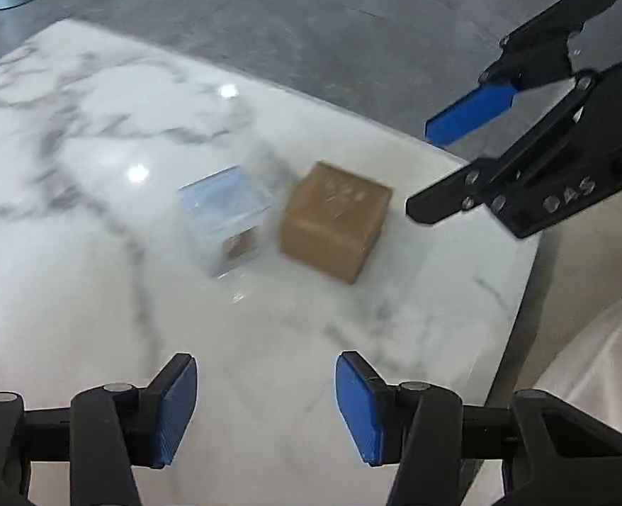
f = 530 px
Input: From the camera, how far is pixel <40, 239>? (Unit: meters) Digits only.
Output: 0.325
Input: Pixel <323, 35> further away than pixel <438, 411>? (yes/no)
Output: yes
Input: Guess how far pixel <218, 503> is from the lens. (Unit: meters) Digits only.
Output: 0.240
